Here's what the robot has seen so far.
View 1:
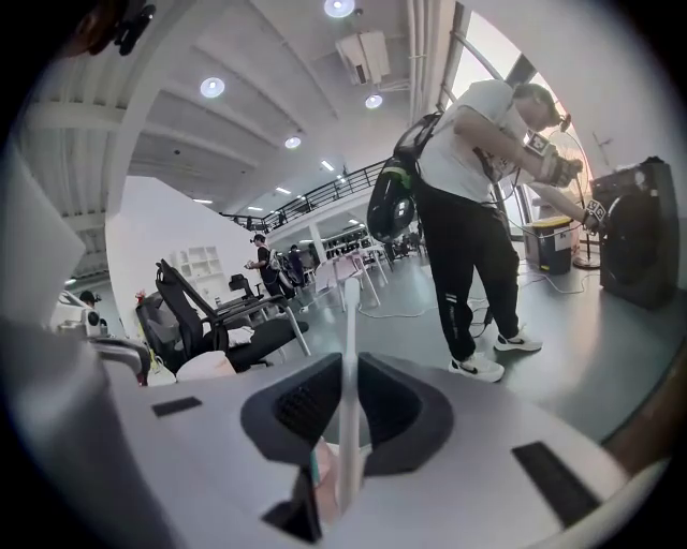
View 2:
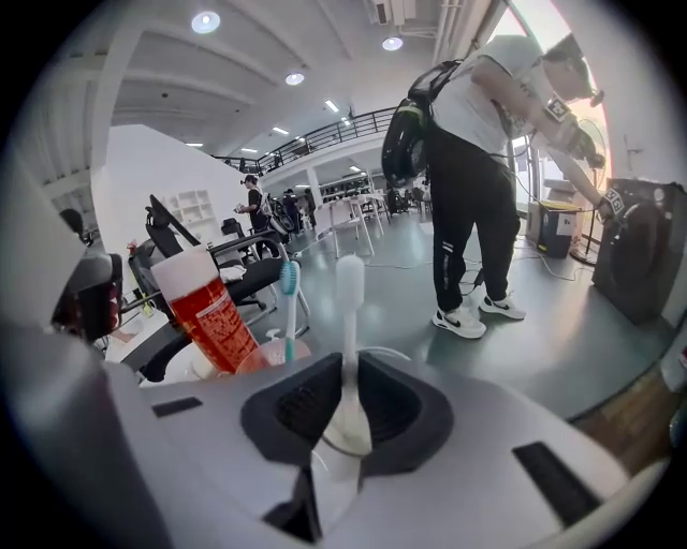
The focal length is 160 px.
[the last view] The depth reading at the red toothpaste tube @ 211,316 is 0.12 m.
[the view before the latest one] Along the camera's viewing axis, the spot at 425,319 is 1.36 m out.
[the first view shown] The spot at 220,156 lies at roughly 3.90 m from the camera.
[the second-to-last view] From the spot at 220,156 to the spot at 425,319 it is 7.09 m.
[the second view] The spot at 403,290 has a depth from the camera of 1.23 m.
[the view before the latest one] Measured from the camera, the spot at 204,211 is 2.90 m away.
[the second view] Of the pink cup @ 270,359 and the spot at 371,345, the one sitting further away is the spot at 371,345.
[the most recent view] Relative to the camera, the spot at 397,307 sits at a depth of 1.05 m.
